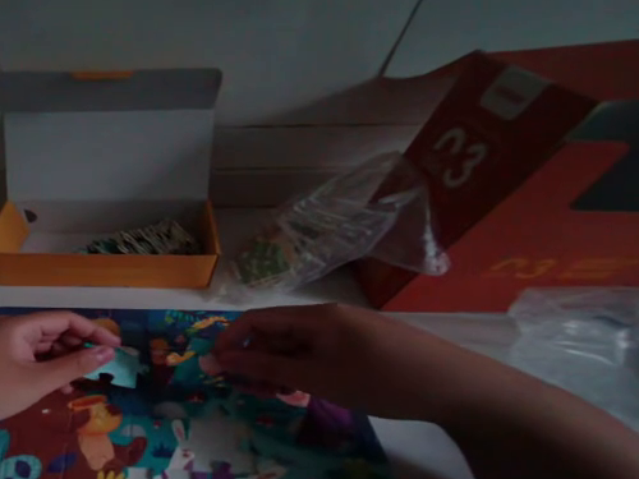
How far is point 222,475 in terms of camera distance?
0.237 meters

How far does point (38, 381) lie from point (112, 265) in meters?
0.187

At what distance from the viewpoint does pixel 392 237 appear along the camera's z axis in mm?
376

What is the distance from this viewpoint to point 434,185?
1.301 ft

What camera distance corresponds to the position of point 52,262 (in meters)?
0.327

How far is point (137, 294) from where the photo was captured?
0.359m

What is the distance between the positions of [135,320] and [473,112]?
308 mm

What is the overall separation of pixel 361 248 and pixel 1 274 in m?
0.322

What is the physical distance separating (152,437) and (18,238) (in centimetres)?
32.5

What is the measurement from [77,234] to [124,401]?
0.269 meters

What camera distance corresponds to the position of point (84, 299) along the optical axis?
329mm

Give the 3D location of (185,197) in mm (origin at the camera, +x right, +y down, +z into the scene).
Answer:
(-134, -68, 449)

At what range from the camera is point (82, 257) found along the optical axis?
339mm

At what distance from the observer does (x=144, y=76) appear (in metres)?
0.386

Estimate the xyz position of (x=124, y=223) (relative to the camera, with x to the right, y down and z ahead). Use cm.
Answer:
(-20.2, -3.6, 43.1)

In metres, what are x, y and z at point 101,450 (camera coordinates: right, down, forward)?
(-0.128, 0.186, 0.214)

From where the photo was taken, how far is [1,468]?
0.174 m
